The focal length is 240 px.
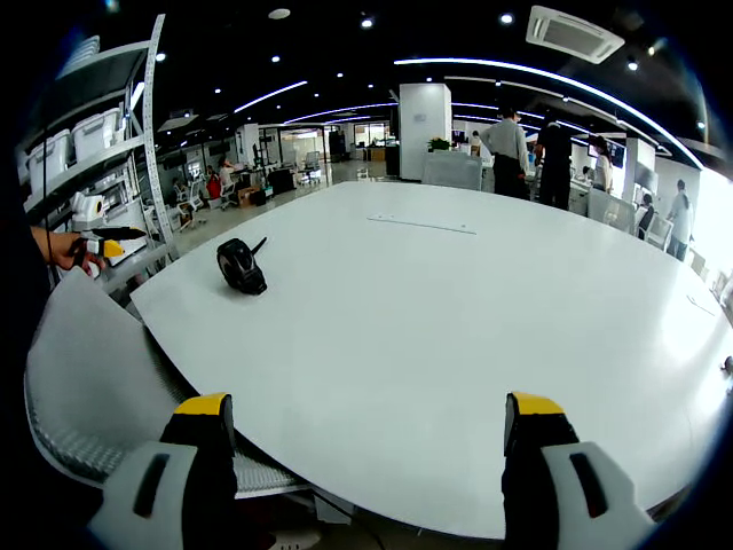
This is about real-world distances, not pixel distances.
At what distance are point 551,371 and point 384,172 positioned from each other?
5804mm

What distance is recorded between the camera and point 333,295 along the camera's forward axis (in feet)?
1.209

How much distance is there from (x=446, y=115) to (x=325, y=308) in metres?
5.925

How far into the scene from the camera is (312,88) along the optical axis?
4326 millimetres

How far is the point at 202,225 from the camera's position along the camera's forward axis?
11.592ft

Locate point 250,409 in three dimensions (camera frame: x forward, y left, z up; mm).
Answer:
(202, 125, -130)

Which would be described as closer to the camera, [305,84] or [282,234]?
[282,234]

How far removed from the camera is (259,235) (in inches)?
24.64

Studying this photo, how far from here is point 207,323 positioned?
31.5cm

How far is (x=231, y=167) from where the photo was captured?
4255 mm

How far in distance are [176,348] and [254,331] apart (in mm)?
139

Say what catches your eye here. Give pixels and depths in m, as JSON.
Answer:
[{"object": "tape measure", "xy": [243, 267], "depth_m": 0.356}]

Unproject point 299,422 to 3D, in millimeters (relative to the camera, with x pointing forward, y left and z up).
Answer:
(195, 68, -131)

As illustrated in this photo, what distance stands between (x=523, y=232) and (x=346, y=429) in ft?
2.206

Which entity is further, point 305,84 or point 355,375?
point 305,84

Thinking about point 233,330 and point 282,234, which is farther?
point 282,234

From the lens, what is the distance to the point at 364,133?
5.446m

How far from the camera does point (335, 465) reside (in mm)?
159
